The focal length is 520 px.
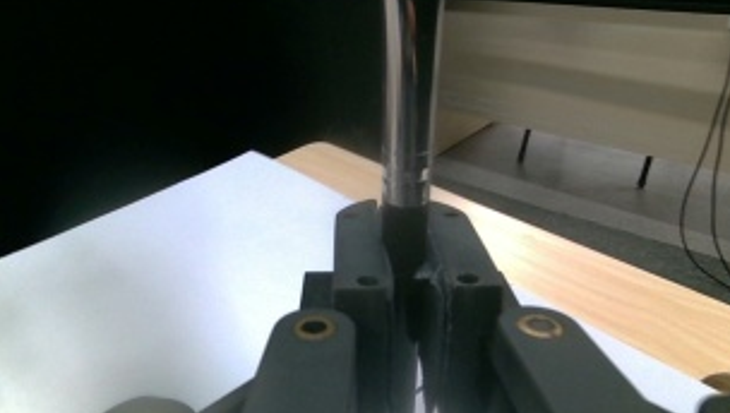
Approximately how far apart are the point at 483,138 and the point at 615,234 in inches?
29.37

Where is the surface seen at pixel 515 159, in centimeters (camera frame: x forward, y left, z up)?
(193.5, -55.1, 17.2)

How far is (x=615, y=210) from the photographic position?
1.586 m

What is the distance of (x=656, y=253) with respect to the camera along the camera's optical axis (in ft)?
4.588

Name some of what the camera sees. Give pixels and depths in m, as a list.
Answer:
- rod (411, 70): 0.080 m

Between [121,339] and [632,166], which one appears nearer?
[121,339]

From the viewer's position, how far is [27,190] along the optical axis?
77.2 cm

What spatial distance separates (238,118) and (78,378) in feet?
2.416

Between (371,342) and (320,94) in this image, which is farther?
(320,94)

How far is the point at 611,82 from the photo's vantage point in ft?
4.490

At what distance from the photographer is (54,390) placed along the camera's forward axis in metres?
0.355

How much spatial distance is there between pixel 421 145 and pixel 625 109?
4.811 feet

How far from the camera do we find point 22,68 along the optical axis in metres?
0.733

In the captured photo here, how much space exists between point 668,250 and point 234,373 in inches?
54.20

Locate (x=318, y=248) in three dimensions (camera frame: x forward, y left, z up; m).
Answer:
(0.467, 0.042, -0.038)

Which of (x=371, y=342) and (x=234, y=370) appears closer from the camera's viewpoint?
(x=371, y=342)

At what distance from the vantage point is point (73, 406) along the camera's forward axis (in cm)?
34.0

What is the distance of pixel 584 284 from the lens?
1.367 feet
